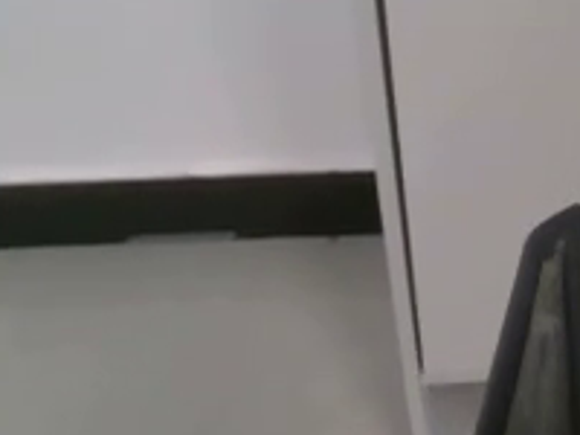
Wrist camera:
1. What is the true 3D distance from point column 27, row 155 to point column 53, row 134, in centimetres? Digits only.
2.9
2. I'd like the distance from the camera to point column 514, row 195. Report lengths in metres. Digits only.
0.432
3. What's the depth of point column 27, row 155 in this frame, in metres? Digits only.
0.761
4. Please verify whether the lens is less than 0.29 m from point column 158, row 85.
no
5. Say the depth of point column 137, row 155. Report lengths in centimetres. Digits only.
75.0
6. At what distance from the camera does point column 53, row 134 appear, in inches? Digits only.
29.4
